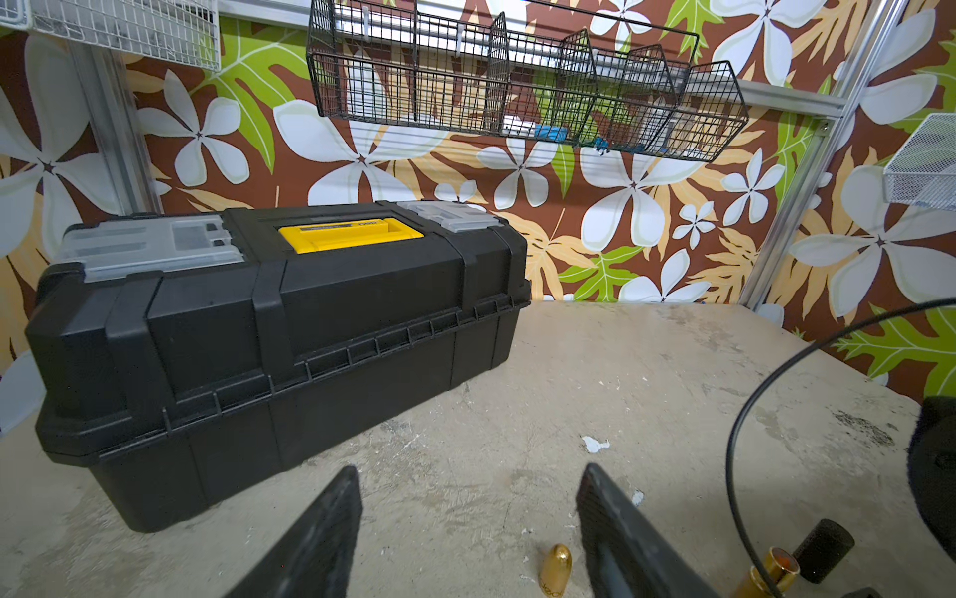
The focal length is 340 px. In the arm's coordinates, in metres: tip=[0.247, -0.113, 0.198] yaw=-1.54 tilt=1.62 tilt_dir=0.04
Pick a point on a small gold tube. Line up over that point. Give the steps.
Small gold tube: pixel (555, 569)
Going straight down, the gripper lands: below the image
Error right in the image ≈ 0.076 m
Error up in the image ≈ 0.073 m
Image right, in the arm's axes = (cos(yaw), sin(yaw)) = (cos(-1.54), sin(-1.54)) = (0.031, -1.000)
Image up, in the arm's axes = (-sin(yaw), cos(yaw)) = (1.000, 0.031)
Move = error right · image right + error up · image up = 0.076 · (0.031, -1.000) + 0.073 · (1.000, 0.031) = (0.075, -0.074) m
Goal = tip + move = (0.247, -0.113) + (0.075, -0.074) = (0.322, -0.187) m
Length of the move = √(0.075² + (-0.074)²) = 0.105 m
Lined up before moving (within 0.02 m)? 0.105 ≥ 0.02, so no
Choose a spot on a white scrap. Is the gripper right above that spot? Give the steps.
White scrap: pixel (592, 445)
Going straight down, the gripper lands: below the image
Error right in the image ≈ 0.152 m
Error up in the image ≈ 0.204 m
Image right, in the arm's axes = (cos(yaw), sin(yaw)) = (cos(-1.54), sin(-1.54)) = (0.031, -1.000)
Image up, in the arm's axes = (-sin(yaw), cos(yaw)) = (1.000, 0.031)
Move = error right · image right + error up · image up = 0.152 · (0.031, -1.000) + 0.204 · (1.000, 0.031) = (0.209, -0.146) m
Goal = tip + move = (0.247, -0.113) + (0.209, -0.146) = (0.456, -0.259) m
Length of the move = √(0.209² + (-0.146)²) = 0.255 m
Lined up (within 0.02 m)? 0.255 ≥ 0.02, so no
